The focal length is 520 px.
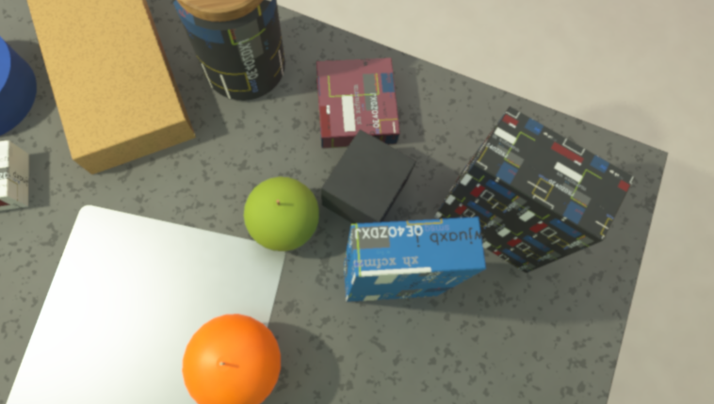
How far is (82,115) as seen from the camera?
0.48 meters

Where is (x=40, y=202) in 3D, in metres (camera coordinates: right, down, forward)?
(-0.313, 0.001, 0.502)

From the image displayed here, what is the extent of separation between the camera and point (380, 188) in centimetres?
46.7

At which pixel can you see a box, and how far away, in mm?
[366, 180], 468 mm

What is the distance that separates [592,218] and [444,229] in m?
0.11

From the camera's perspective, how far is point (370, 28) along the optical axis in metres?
1.39

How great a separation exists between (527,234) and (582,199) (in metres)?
0.07

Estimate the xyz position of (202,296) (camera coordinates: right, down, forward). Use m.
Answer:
(-0.146, 0.089, 0.485)

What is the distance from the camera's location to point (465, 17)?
1.42 metres

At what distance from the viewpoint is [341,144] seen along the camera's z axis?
52.9 cm

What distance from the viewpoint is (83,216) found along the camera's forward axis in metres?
0.50

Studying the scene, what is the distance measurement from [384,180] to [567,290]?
0.21 m

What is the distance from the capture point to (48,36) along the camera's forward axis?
50.8 cm

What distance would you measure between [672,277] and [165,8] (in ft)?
4.03

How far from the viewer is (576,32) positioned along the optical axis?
142.1 cm

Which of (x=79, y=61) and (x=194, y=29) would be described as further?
(x=79, y=61)

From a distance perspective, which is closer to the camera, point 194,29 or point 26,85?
point 194,29

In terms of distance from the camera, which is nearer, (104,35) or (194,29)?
(194,29)
